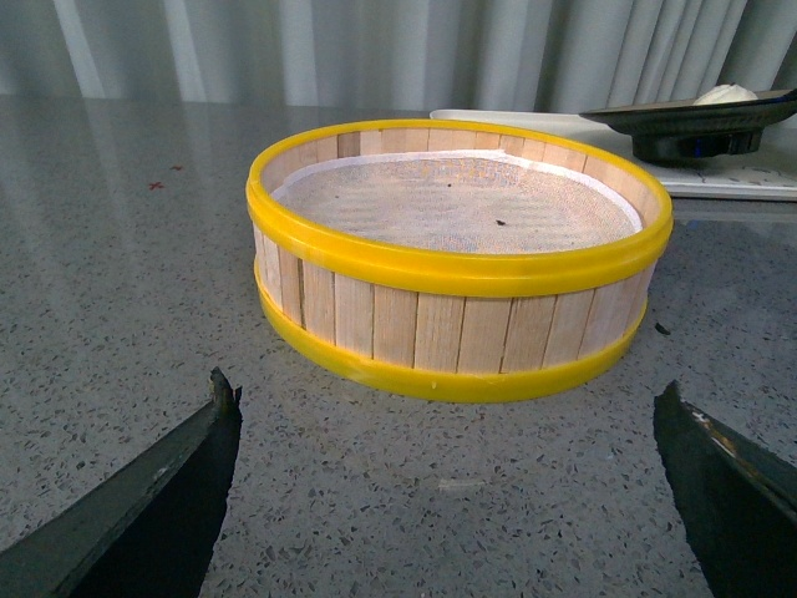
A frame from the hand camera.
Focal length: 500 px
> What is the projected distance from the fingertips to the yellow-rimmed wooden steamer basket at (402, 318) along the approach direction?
Roughly 0.086m.
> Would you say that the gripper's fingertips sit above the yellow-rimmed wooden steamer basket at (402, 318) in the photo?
No.
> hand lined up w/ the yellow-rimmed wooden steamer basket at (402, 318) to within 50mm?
Yes.
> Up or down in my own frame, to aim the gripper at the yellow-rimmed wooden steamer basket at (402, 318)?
Down.
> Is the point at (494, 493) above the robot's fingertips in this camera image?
No.
